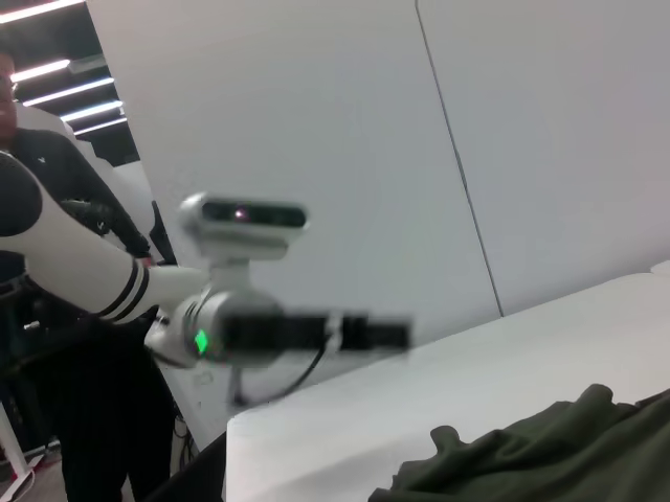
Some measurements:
**Question:** Depth comparison between the point at column 465, row 354 and the point at column 326, row 469: which is farther?
**Answer:** It would be the point at column 465, row 354.

**Question:** how far behind the point at column 317, row 448, depth-wise, is the point at column 37, row 74?
**Answer:** The point at column 37, row 74 is farther by 410.6cm.

**Question:** What distance separates the point at column 615, row 460 from the camera?
**Answer:** Looks like 42.3cm.

**Question:** depth of the point at column 16, row 324
**Answer:** About 159.3cm from the camera.

**Question:** In the actual world, the point at column 615, row 460 is how far from the point at column 252, row 377?
**Answer:** Close to 53.1cm.

